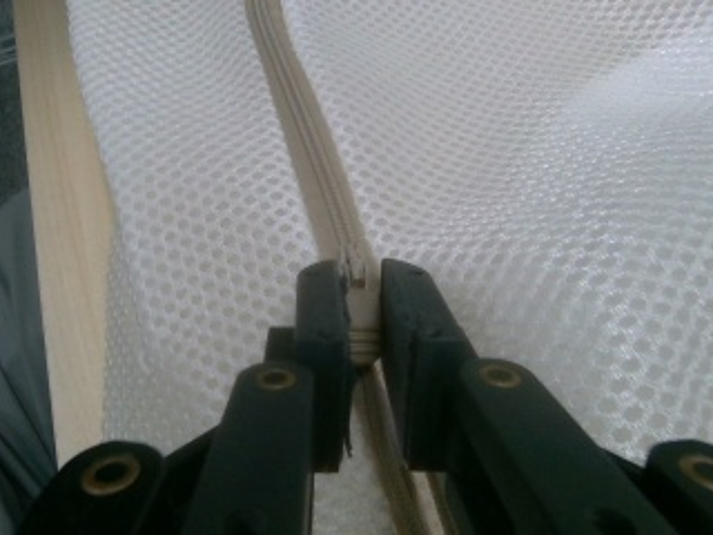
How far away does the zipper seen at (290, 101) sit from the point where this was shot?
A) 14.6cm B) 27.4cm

A) 14.6cm

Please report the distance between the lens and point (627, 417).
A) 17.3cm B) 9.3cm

B) 9.3cm

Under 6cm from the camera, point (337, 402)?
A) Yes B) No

B) No

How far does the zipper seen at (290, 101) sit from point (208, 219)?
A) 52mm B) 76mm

A) 52mm

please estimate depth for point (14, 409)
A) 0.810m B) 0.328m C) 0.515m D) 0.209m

D) 0.209m

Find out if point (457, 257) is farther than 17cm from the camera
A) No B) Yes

A) No

